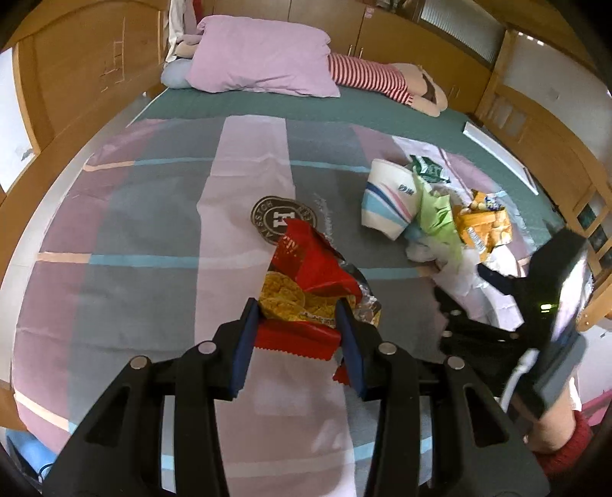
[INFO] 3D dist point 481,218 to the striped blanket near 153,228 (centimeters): 44.5
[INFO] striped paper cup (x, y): 386,206
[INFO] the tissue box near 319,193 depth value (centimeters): Tissue box not visible.
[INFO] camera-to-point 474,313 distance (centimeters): 24.5
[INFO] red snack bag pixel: 306,282
